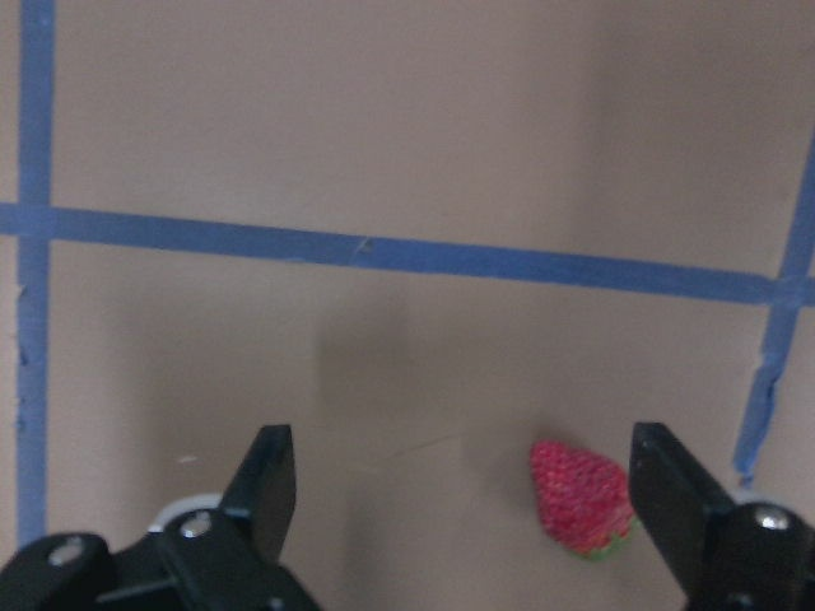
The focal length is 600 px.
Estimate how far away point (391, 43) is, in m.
0.174
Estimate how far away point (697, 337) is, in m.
0.194
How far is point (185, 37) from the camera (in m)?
0.171
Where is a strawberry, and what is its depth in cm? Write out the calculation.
Pixel: (582, 498)
Opposite edges: (575, 447), (592, 558)
Apparent size = √((592 - 575)² + (558 - 447)²) = 112 px
Real size ≈ 3.2 cm
Distance = focal length × real size / apparent size = 600 × 3.2 / 112 = 17.1 cm
